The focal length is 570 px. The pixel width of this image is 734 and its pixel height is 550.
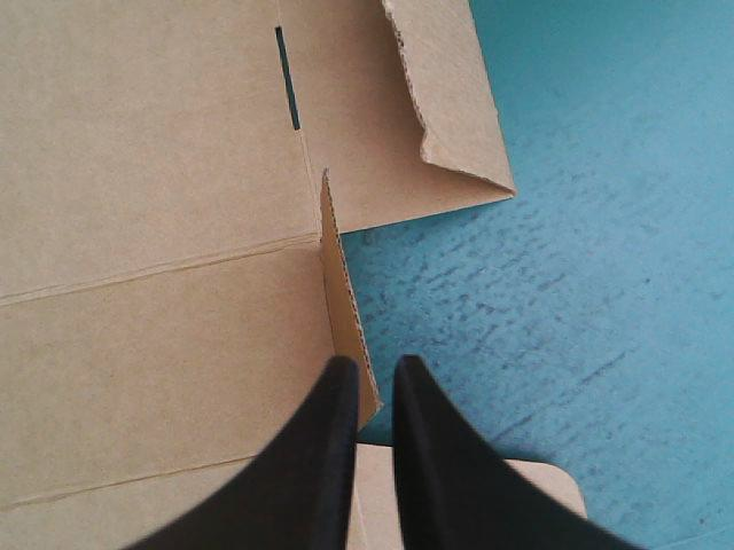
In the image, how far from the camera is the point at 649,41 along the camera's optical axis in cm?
29.9

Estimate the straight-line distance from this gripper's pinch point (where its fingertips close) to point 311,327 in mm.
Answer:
161

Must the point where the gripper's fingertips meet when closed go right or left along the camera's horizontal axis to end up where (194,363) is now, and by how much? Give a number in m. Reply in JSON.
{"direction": "left", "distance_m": 0.085}

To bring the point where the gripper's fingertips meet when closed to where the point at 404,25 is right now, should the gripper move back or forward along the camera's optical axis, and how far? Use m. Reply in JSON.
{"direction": "forward", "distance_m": 0.107}

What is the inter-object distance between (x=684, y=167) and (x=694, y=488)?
0.505 feet

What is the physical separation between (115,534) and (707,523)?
0.899 feet

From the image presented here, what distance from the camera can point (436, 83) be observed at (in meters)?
0.240

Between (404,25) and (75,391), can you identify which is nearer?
(404,25)

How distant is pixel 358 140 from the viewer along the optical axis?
0.975 feet

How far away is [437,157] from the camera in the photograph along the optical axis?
221mm

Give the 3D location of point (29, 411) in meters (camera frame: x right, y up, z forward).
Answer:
(-0.164, -0.080, 0.278)

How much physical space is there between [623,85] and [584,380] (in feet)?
0.501

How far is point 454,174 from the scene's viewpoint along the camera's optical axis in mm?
292

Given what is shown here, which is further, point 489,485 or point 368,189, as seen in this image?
point 368,189

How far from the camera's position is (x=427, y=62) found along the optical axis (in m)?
0.239

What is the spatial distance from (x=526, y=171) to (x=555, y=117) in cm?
3.3

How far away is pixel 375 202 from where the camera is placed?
0.956 feet

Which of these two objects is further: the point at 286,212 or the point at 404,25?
the point at 286,212

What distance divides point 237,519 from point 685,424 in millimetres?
268

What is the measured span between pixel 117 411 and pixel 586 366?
0.227m

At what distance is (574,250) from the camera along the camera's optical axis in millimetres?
283

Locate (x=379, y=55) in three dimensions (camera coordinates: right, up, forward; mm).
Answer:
(7, 103, 304)

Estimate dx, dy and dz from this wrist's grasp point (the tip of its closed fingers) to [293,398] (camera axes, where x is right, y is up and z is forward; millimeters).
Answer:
(-37, -41, 153)

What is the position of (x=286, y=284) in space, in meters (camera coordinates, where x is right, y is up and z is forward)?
(-0.040, -0.018, 0.285)

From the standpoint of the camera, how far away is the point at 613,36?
0.300 metres

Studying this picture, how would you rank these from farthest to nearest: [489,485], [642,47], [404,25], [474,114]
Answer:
[642,47]
[474,114]
[404,25]
[489,485]

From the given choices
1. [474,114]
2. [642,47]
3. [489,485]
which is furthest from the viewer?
[642,47]
